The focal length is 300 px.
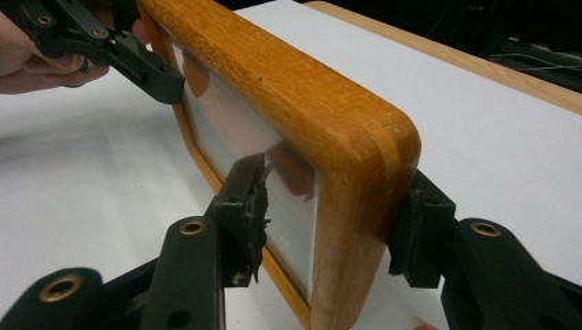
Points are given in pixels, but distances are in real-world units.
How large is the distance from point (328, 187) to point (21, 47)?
219 mm

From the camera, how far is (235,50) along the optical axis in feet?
0.300

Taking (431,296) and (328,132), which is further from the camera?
(431,296)

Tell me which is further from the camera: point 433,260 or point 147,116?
point 147,116

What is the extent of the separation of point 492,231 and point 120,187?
0.818 ft

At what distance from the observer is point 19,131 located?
0.295 meters

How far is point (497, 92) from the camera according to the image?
323mm

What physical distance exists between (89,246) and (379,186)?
21.1 cm

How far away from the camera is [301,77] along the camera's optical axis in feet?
0.259

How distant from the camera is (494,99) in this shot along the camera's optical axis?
1.027 ft

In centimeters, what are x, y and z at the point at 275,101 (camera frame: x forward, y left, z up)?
(7.3, 0.4, 1.6)

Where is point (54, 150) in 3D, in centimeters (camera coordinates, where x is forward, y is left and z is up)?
(27.2, 21.7, 1.3)

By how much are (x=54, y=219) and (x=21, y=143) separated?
0.120 meters

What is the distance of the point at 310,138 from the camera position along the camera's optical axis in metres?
0.065

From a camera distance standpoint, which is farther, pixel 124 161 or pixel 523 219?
pixel 124 161

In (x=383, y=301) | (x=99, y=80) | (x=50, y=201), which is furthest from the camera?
(x=99, y=80)

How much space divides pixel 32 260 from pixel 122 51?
0.496 feet

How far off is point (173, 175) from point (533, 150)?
1.007 ft

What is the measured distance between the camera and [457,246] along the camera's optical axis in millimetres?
66

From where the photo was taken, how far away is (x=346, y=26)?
475mm

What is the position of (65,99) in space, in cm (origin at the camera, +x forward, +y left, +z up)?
(33.6, 25.5, 7.4)

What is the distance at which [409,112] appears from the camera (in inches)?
11.86

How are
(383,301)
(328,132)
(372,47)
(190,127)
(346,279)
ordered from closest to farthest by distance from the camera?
(328,132)
(346,279)
(383,301)
(190,127)
(372,47)
